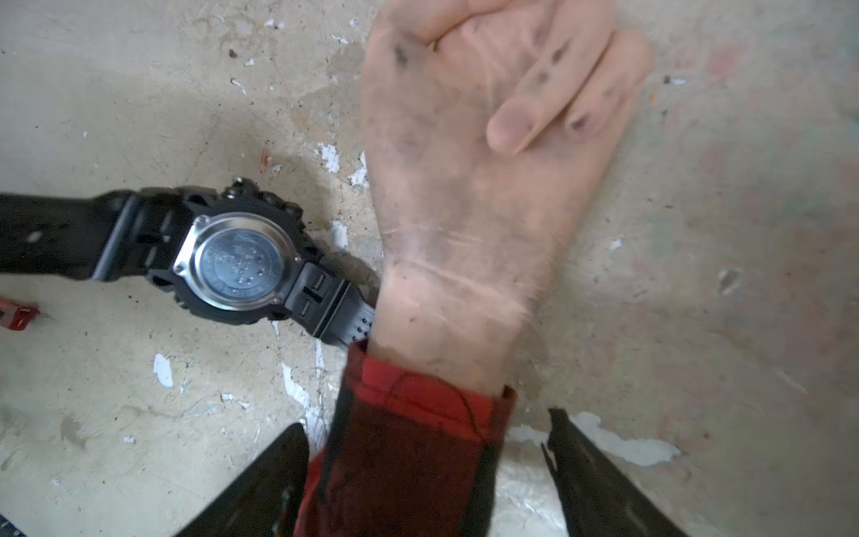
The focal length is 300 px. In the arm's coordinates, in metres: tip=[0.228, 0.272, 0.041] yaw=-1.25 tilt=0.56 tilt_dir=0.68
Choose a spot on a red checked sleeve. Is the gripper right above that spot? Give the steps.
Red checked sleeve: pixel (401, 476)
Spot straight below the gripper: (428, 440)
Error right in the picture ≈ -0.003 m
Error up in the picture ≈ -0.001 m
Picture right, in the arm's axes = (cos(yaw), sin(yaw)) = (cos(-1.25), sin(-1.25)) = (0.315, -0.949)
Picture up, in the arm's axes = (-sin(yaw), cos(yaw)) = (0.949, 0.315)
Move = error right × picture right + error up × picture up = -0.003 × (0.315, -0.949) + (-0.001) × (0.949, 0.315) = (-0.002, 0.003) m
Target = tip + move = (0.228, 0.272) + (-0.002, 0.003) = (0.226, 0.275) m
Distance to move = √((-0.002)² + 0.003²) = 0.004 m
Lined up (within 0.02 m)? 0.004 < 0.02, so yes
